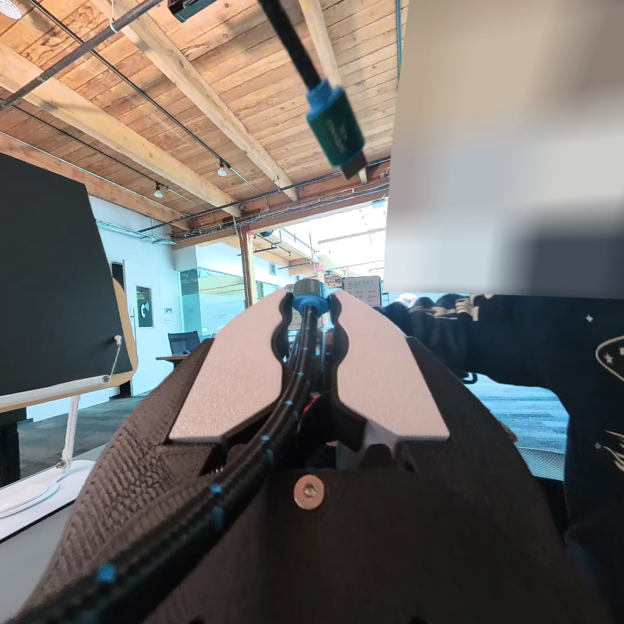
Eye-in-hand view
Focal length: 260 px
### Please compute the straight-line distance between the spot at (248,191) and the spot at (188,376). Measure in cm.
roughly 536.5 cm

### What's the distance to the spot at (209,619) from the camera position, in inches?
About 1.4 in from the camera.

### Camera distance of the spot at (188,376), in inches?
The spot at (188,376) sits about 3.1 in away.

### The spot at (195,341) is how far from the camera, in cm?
Maybe 335.4 cm.

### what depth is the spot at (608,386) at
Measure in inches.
Roughly 9.7 in.

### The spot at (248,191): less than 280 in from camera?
Yes

